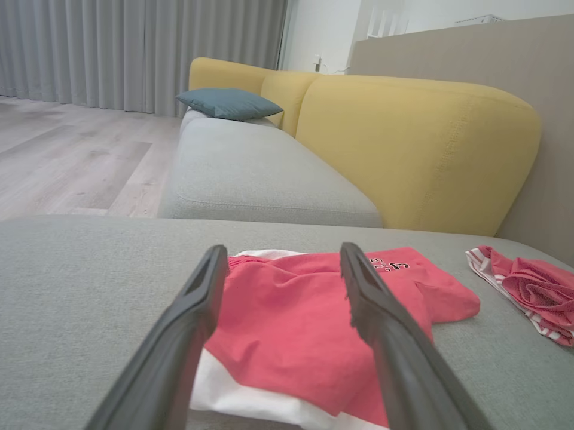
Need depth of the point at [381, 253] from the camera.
Approx. 0.418 metres.
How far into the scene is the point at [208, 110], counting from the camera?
Approx. 1.629 metres.
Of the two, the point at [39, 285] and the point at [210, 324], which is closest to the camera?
The point at [210, 324].
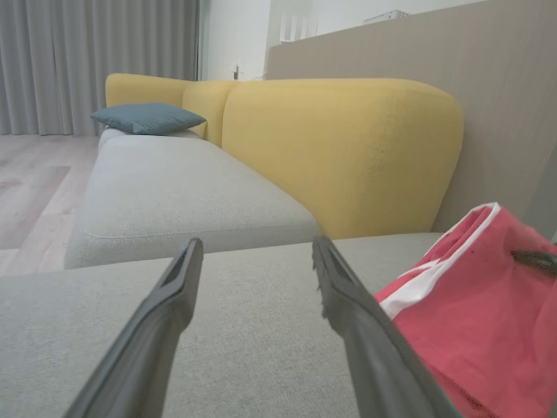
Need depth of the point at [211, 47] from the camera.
Approx. 2.771 metres.
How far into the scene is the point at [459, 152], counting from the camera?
Approx. 0.748 metres.
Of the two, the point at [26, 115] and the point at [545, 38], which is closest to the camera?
The point at [545, 38].
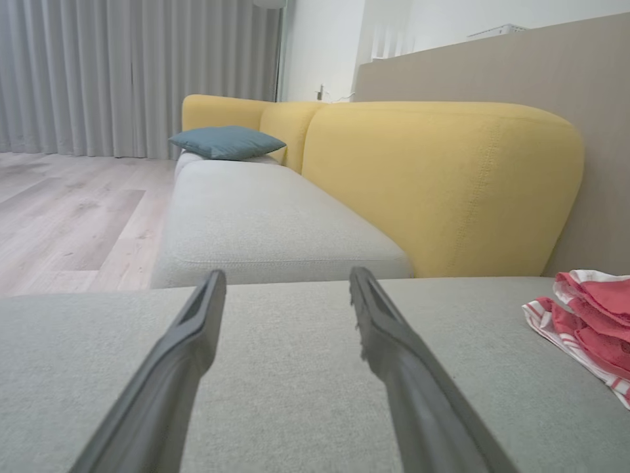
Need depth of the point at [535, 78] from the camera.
Approx. 0.877 metres.
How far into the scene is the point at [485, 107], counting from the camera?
Approx. 0.730 metres.
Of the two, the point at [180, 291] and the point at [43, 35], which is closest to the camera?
The point at [180, 291].
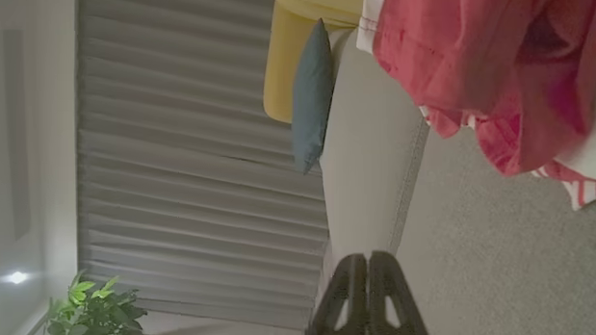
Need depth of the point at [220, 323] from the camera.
Approx. 4.262 metres.
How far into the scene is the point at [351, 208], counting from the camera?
Approx. 0.819 metres.
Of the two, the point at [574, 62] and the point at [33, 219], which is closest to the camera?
The point at [574, 62].
